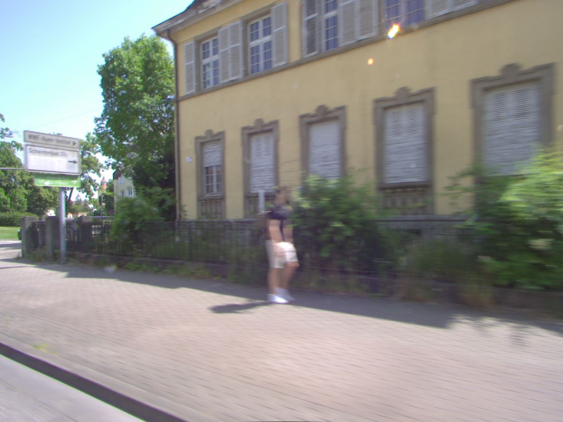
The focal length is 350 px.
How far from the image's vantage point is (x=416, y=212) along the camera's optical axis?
9.09m

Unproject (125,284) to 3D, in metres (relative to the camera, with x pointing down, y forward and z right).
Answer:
(1.51, 7.36, -3.34)

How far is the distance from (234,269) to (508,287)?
4.94 metres

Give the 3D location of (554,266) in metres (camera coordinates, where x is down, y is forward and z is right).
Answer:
(0.74, 4.78, 3.79)

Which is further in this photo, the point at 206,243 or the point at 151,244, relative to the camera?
the point at 151,244

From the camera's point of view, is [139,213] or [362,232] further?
[139,213]

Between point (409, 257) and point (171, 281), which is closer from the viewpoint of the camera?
point (409, 257)

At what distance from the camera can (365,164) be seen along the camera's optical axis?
976cm

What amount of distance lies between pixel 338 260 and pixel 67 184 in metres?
9.00

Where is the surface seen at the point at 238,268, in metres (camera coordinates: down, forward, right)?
(1.18, 7.39, -0.92)

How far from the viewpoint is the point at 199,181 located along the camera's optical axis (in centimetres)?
1360

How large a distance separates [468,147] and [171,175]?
18.5 meters

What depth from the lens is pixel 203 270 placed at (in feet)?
25.9

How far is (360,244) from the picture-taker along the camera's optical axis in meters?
6.34

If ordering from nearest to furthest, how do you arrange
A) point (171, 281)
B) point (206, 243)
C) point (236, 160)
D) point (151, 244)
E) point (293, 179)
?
point (171, 281) → point (206, 243) → point (151, 244) → point (293, 179) → point (236, 160)

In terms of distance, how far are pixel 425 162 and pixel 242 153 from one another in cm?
613

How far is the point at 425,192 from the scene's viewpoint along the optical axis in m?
8.94

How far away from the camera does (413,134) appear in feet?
30.2

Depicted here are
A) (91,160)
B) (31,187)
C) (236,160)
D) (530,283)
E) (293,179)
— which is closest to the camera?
(530,283)

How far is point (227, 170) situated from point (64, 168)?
513cm

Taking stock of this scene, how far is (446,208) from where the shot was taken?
8597 mm

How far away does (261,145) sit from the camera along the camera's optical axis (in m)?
12.1

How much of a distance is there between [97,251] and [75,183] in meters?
2.28
